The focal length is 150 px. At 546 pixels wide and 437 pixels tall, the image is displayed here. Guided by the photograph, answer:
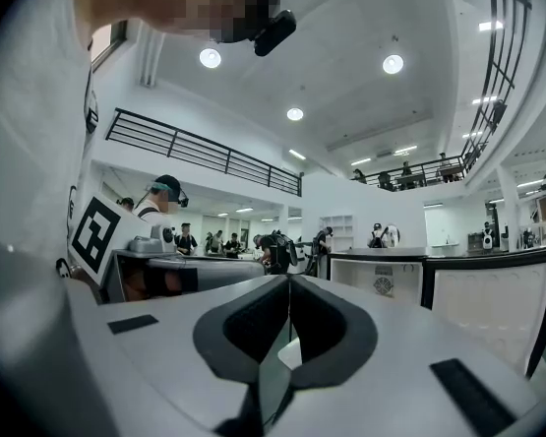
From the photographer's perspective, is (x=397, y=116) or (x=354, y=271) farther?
(x=397, y=116)

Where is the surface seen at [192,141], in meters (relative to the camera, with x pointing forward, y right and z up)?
(3.293, -2.101, 1.911)

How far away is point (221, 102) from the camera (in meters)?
3.602

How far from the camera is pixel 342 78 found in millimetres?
2669

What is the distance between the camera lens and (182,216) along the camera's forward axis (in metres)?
5.269

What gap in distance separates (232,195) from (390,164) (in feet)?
21.119

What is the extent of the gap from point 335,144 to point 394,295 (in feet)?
20.942

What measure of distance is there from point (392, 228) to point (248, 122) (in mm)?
5326

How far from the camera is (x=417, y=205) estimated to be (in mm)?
2658

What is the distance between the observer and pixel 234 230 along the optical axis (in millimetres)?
6342

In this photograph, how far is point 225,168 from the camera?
3.954 metres

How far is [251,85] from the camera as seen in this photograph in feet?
10.217

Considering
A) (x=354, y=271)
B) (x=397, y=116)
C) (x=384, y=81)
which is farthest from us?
(x=397, y=116)

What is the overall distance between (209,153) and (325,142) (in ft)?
14.767

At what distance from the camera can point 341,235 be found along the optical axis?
4.060 metres

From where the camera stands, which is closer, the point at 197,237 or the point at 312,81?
the point at 312,81

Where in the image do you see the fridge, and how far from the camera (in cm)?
(377, 275), 63.8 cm

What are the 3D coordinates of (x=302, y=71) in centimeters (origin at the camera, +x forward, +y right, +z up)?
(267.2, 66.1, 370.6)
